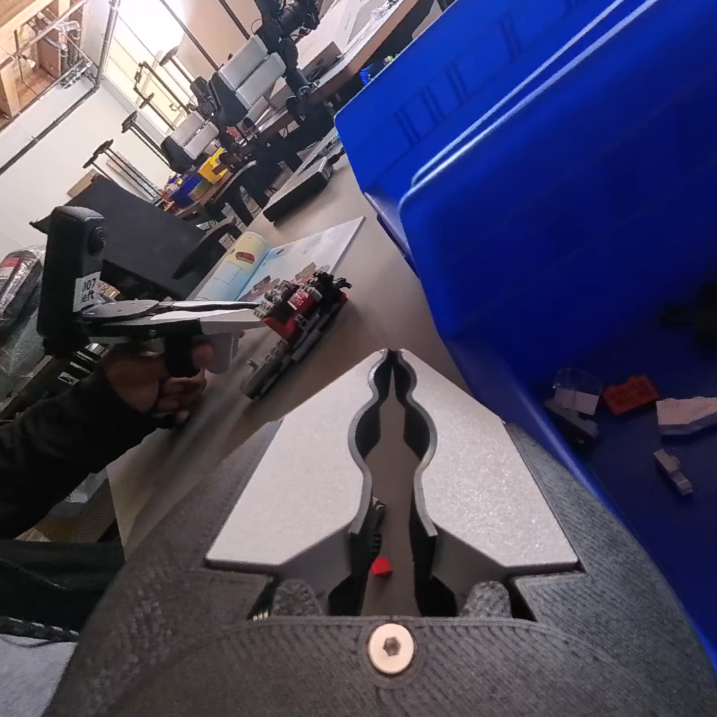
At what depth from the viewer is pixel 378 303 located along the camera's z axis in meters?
0.308

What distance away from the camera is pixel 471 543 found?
64 millimetres

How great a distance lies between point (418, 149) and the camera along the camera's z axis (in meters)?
0.316

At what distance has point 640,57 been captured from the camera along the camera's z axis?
4.22 inches

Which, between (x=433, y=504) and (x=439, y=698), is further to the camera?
(x=433, y=504)

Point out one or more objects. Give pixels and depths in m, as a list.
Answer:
- model [303,312]: 0.321 m
- blue bin [626,229]: 0.133 m

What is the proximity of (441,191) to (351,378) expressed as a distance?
67 mm

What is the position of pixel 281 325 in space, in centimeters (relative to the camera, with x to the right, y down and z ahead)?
(-5.9, -2.5, 30.9)

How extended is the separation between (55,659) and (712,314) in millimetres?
336

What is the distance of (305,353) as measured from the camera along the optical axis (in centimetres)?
32.7

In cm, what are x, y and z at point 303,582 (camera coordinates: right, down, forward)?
(-0.9, 3.6, 5.9)

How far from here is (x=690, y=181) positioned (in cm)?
12.6

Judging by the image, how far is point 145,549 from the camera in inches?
2.63

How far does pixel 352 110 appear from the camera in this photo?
30.2 cm

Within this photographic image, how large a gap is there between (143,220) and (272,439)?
5.095 ft

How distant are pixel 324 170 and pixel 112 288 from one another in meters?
0.964
